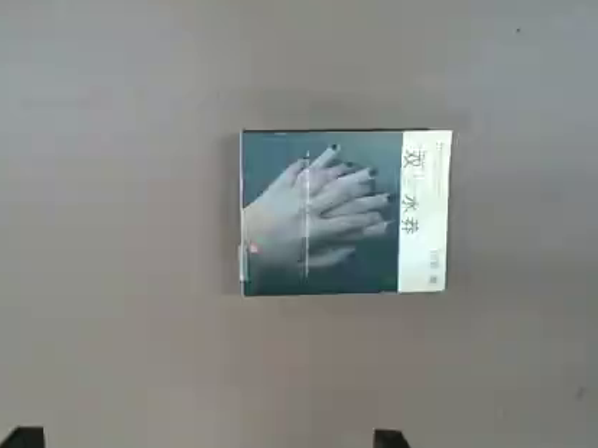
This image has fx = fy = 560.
The span of the book at (344, 208) from edge to edge is 21.1 centimeters.
From the lens, the book at (344, 208) is about 56.3 centimeters away.
